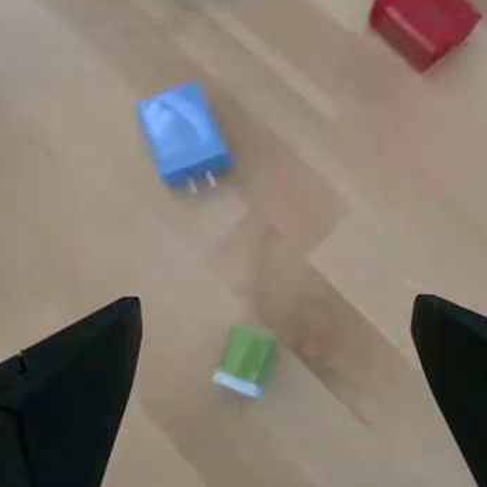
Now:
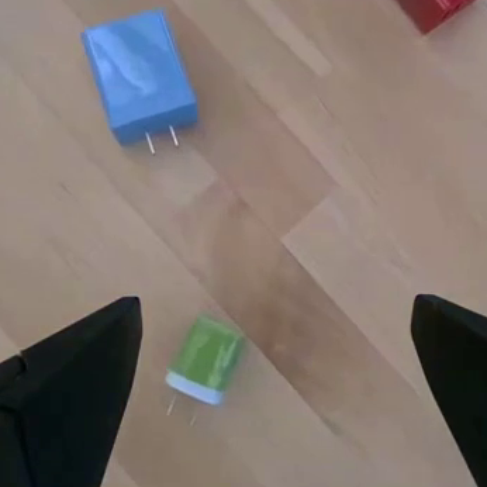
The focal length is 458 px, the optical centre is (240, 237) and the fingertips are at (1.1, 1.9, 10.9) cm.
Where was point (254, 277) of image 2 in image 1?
[284, 291]
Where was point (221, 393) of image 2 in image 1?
[260, 387]
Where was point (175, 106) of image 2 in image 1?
[211, 155]
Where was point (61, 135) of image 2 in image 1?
[123, 185]
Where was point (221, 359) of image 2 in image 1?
[258, 360]
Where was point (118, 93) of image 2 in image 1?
[165, 148]
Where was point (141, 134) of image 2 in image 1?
[185, 179]
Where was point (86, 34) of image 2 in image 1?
[138, 104]
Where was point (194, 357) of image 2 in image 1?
[237, 359]
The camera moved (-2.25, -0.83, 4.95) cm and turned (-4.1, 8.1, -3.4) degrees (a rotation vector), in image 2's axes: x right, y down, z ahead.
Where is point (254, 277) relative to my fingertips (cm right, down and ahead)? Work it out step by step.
Same point in image 1: (284, 291)
Lens distortion: small
With the camera's turn undone = (284, 291) rotated by (4.1, -8.1, 3.4) degrees = (217, 258)
Parallax in x = 217 - 254 = -37 px
Pixels from centre = 217 - 240 = -23 px
Depth = (focal length * move right - pixels from centre * move ahead) / parallax = (458 * (-2.25) - (-23) * 4.95) / (-37) = (-1030.5 - (-113.85)) / (-37) = -916.65 / (-37) = 24.8 cm
Right of the camera = (x - centre x) * depth / focal length = (254 - 240) * 24.8 / 458 = 0.8 cm
Down from the camera = (y - centre y) * depth / focal length = (277 - 237) * 24.8 / 458 = 2.2 cm
Offset = (right, down, depth) - fingertips = (0.8, 2.2, 24.8) - (1.1, 1.9, 10.9) = (-0.3, 0.3, 13.9) cm
Between the fingers? no
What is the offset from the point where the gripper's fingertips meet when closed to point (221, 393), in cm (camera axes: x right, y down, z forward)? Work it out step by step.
Same point in image 1: (260, 387)
Lens distortion: small
With the camera's turn undone = (260, 387) rotated by (4.1, -8.1, 3.4) degrees = (188, 351)
Parallax in y = 351 - 393 = -42 px
Pixels from centre = 351 - 237 = 114 px
Depth = (focal length * move down - pixels from centre * move ahead) / parallax = (458 * (-0.83) - 114 * 4.95) / (-42) = (-380.14 - 564.3) / (-42) = -944.44 / (-42) = 22.5 cm
Right of the camera = (x - centre x) * depth / focal length = (221 - 240) * 22.5 / 458 = -0.9 cm
Down from the camera = (y - centre y) * depth / focal length = (393 - 237) * 22.5 / 458 = 7.7 cm
Offset = (right, down, depth) - fingertips = (-0.9, 7.7, 22.5) - (1.1, 1.9, 10.9) = (-2.0, 5.8, 11.6) cm
Between the fingers? no
